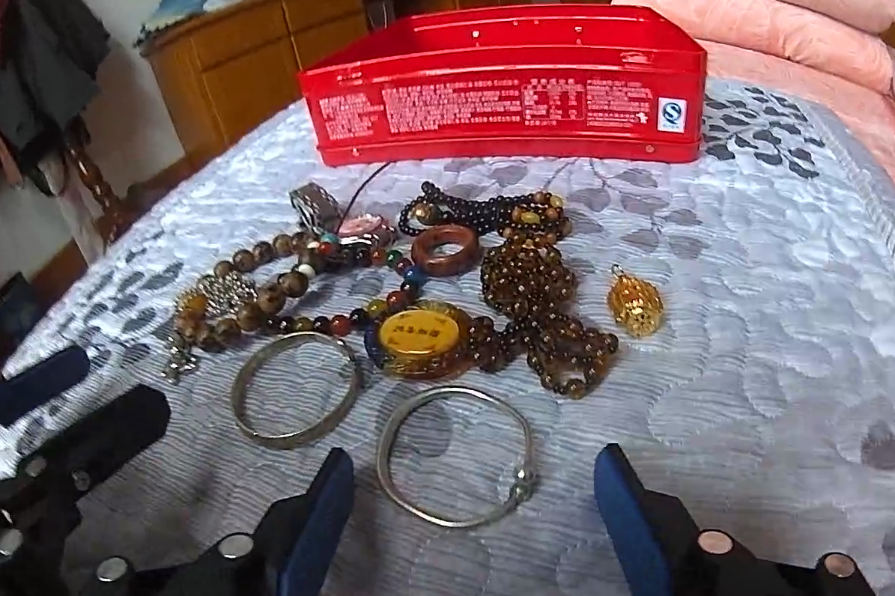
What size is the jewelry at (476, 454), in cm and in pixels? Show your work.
Physical size ≈ 4.5 cm
Endpoints: (376, 466), (532, 448)
Apparent size = √((532 − 376)² + (466 − 448)²) = 157 px
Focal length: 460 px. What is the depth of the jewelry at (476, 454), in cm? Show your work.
Distance = focal length × physical size / apparent size = 460 × 4.5 / 157 = 13.2 cm
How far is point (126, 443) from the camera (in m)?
0.10
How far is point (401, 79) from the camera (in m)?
0.23
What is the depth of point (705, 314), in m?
0.15
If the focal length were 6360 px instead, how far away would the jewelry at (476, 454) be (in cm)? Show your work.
Distance = focal length × physical size / apparent size = 6360 × 4.5 / 157 = 182.3 cm
